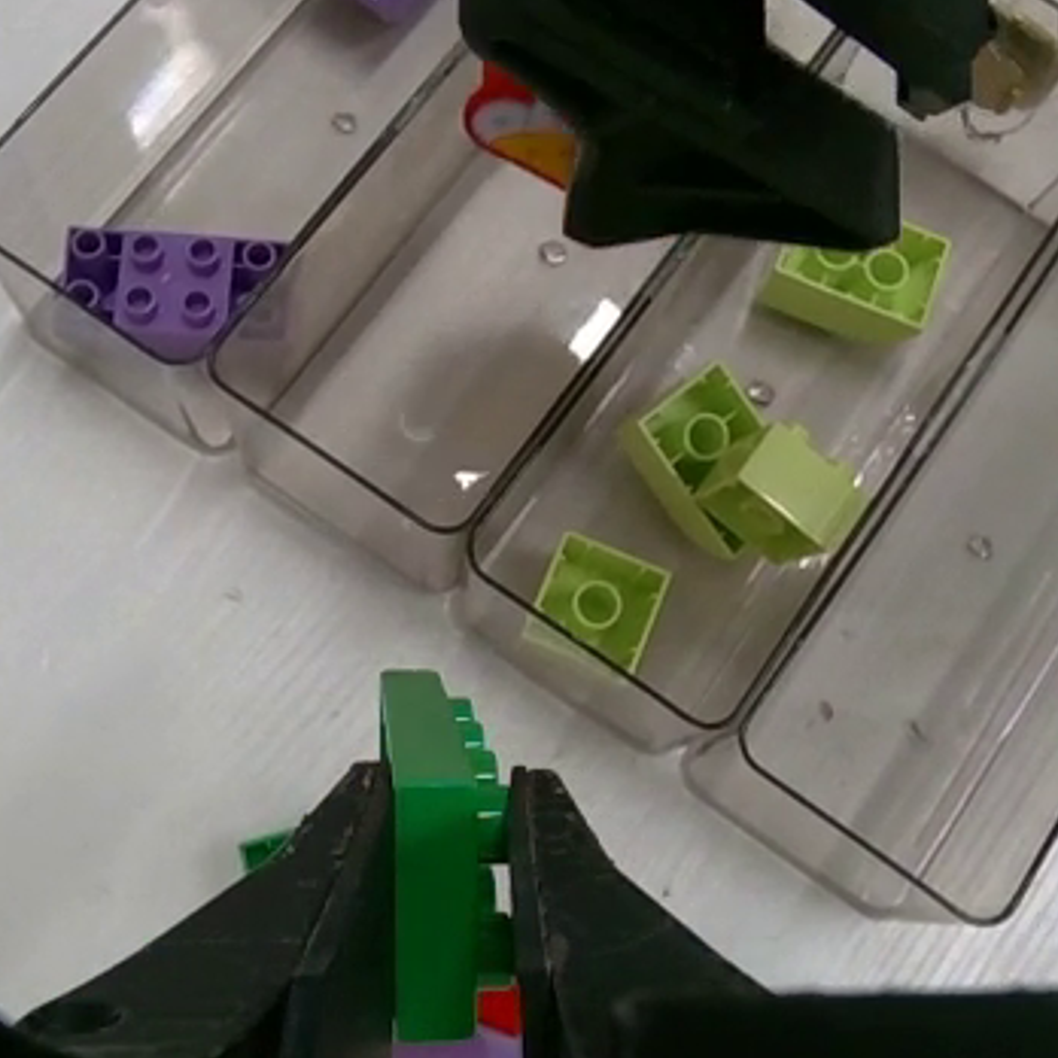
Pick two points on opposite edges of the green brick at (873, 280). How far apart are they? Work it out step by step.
Real size ~ 4.7 cm
Edges: (783, 250), (930, 299)
Apparent size = sqrt((930 - 783)**2 + (299 - 250)**2) = 155 px
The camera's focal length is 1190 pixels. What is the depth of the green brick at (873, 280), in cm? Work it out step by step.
Distance = focal length * real size / apparent size = 1190 * 4.7 / 155 = 36.1 cm
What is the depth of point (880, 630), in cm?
35.3
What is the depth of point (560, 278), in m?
0.368
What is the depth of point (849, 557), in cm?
35.2
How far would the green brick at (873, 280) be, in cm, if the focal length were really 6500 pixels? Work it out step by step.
Distance = focal length * real size / apparent size = 6500 * 4.7 / 155 = 197.1 cm
